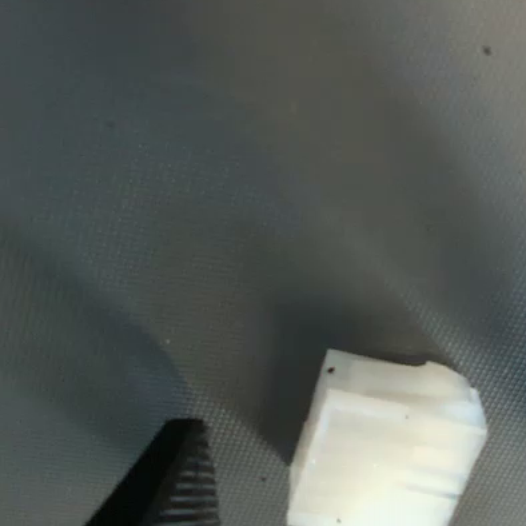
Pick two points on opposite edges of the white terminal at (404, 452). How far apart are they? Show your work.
True span ≈ 2.5 cm
Endpoints: (302, 434), (473, 464)
Span in pixels = √((473 − 302)² + (464 − 434)²) = 174 px
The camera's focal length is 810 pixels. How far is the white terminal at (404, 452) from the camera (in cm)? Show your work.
Depth = focal length × true span / span in pixels = 810 × 2.5 / 174 = 11.6 cm
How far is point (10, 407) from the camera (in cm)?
12.3
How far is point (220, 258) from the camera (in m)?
0.113
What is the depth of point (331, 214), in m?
0.111
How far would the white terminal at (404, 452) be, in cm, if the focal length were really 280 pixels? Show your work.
Depth = focal length × true span / span in pixels = 280 × 2.5 / 174 = 4.0 cm
